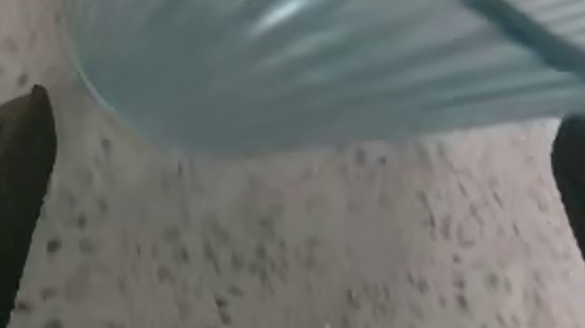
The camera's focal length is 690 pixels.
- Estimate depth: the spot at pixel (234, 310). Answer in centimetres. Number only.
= 15.5
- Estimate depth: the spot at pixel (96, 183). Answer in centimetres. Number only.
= 14.4
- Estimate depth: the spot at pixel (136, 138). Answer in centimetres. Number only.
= 14.9
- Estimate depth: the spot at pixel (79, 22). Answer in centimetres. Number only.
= 14.1
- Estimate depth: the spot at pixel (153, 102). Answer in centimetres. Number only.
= 14.3
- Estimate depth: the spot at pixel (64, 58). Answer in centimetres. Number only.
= 14.3
